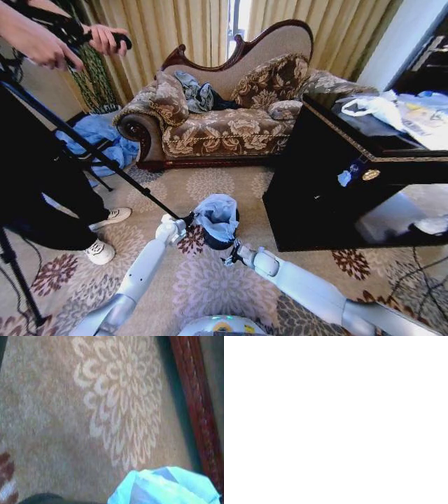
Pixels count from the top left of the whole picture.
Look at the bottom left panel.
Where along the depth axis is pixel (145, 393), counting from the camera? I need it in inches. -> roughly 28.2 inches
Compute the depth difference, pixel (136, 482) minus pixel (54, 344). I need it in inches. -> roughly -9.3 inches
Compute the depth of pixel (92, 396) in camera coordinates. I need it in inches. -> roughly 20.3 inches
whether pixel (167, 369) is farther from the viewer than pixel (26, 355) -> yes
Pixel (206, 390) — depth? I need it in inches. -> roughly 29.8 inches
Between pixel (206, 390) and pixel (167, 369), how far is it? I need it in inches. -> roughly 6.4 inches
